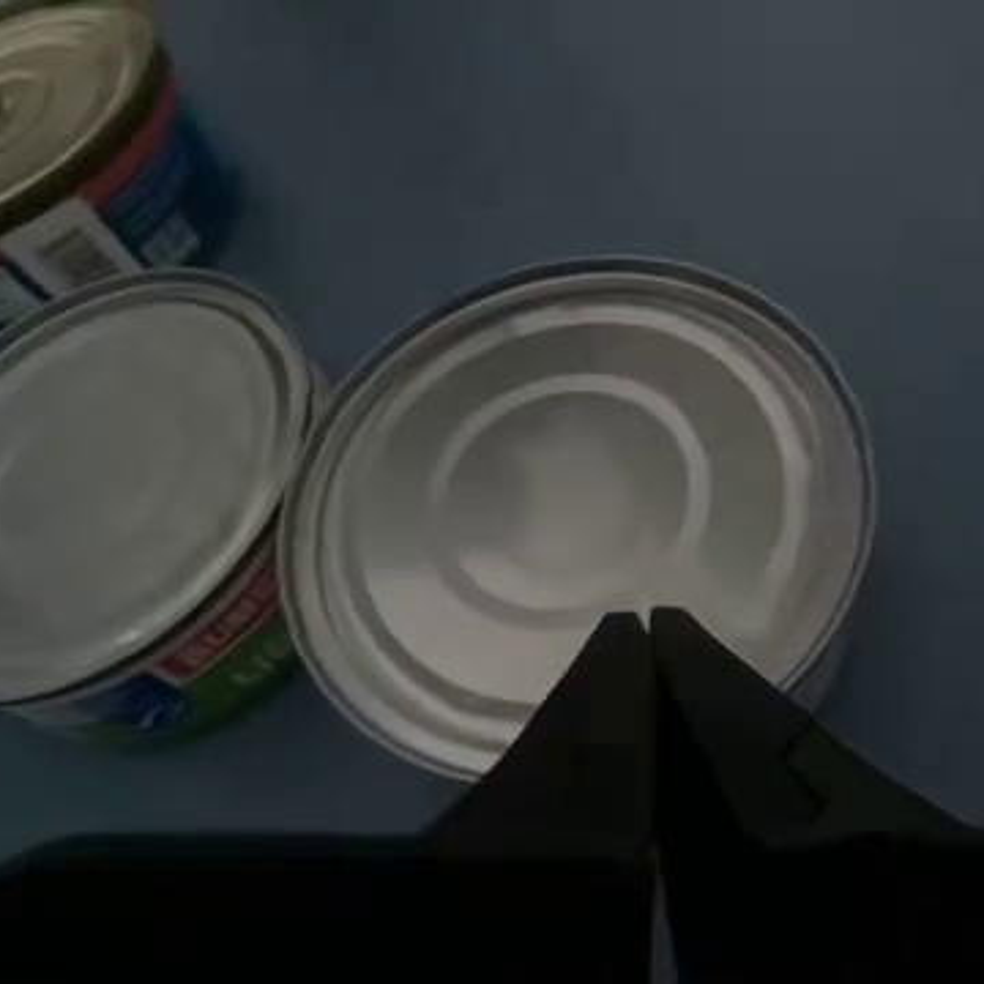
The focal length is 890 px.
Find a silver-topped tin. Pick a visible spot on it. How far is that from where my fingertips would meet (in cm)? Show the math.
Where the fingertips would meet: pixel (639, 649), depth ≈ 10.9 cm
Silver-topped tin: pixel (575, 493), depth ≈ 13.5 cm
Forward = object depth - fingertip depth = 13.5 - 10.9 = 2.6 cm
Right of the fingertips ≈ -0.7 cm
Down from the fingertips ≈ -1.9 cm
Straight-line distance = √(forward² + right² + down²) = √(2.6² + (-0.7)² + (-1.9)²) = 3.3 cm
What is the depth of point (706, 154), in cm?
18.0
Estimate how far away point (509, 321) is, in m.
0.143
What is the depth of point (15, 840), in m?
0.150
